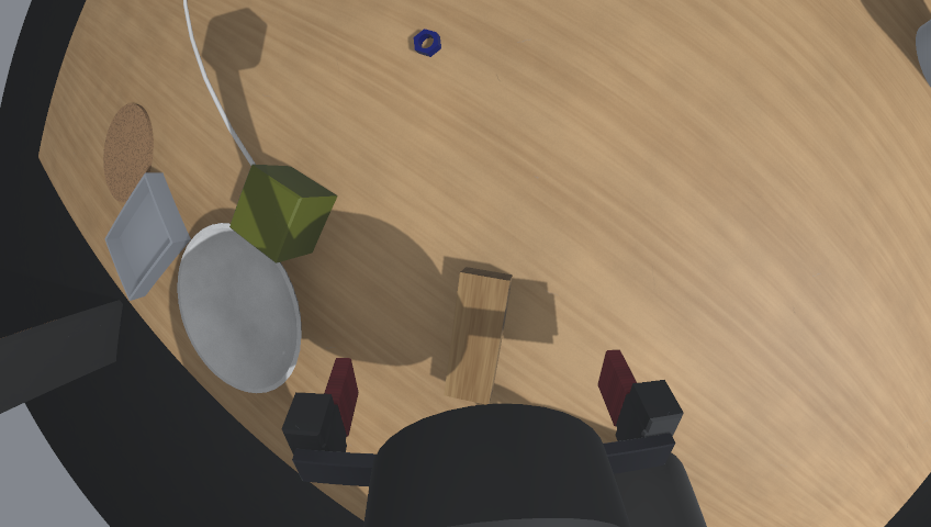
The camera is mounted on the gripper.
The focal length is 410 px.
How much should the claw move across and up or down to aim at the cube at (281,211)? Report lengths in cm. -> Left 9.6 centimeters, up 5.6 centimeters.
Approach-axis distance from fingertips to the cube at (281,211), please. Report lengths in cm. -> Approx. 5.4 centimeters.
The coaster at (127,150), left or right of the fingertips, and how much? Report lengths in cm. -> Left 28.5 centimeters.
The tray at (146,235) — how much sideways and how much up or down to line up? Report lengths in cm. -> Left 26.0 centimeters, up 2.1 centimeters.
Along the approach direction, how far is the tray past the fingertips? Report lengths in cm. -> Approx. 12.3 centimeters.
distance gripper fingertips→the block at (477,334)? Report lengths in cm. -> Approx. 3.7 centimeters.
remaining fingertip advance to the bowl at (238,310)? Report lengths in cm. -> Approx. 8.3 centimeters.
